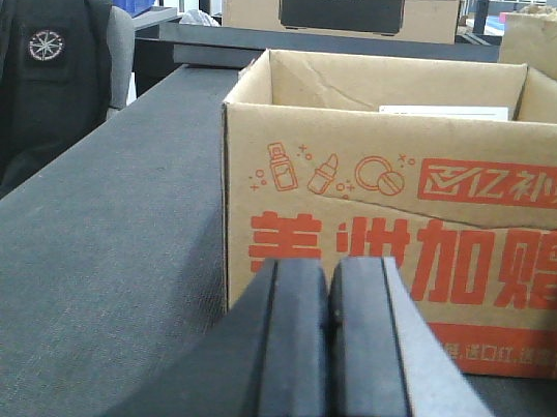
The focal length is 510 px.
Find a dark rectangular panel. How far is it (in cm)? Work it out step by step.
Position in the image: (342, 11)
Edges: (279, 6), (401, 14)
Size in the image = sqrt((401 - 279)**2 + (14 - 6)**2) = 122 px
True size ~ 23.0 cm
Distance = focal length * true size / size in the image = 510 * 23.0 / 122 = 96.1 cm
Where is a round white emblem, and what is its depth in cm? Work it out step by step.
Position in the image: (46, 55)
Edges: (46, 30), (46, 60)
Size in the image = 60 - 30 = 30 px
True size ~ 6.2 cm
Distance = focal length * true size / size in the image = 510 * 6.2 / 30 = 105.4 cm
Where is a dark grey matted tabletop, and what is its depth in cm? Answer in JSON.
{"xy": [124, 230], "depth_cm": 43.0}
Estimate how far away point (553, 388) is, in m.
0.304
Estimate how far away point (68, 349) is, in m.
0.306
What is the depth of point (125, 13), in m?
1.145
